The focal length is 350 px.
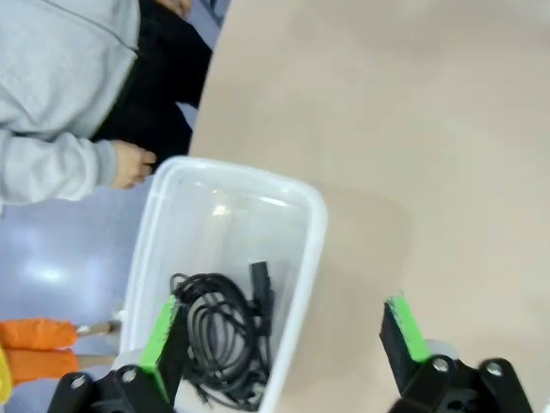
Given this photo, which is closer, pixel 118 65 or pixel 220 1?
pixel 118 65

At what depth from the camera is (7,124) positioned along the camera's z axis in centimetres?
42.7

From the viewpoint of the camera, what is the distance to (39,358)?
3.910 feet

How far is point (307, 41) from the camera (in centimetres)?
46.7

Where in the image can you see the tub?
[305, 229]

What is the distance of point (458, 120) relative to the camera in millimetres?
386

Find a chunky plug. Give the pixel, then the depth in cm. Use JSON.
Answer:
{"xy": [258, 277], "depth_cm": 40.2}

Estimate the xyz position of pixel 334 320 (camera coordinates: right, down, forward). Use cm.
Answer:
(7.5, 14.4, 42.6)

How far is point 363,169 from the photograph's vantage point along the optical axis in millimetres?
427

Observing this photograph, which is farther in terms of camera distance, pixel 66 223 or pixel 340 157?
pixel 66 223

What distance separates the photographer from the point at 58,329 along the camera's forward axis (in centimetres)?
135.4

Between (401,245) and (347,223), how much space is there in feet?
0.239

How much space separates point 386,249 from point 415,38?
283 millimetres

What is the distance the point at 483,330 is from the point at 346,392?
193mm

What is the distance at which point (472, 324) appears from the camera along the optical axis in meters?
0.363

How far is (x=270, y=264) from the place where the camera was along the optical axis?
456 millimetres

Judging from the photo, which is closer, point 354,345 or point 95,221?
point 354,345

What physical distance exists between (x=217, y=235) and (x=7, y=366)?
1219mm

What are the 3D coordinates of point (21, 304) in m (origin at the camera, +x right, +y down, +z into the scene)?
(-1.934, 0.728, 2.118)
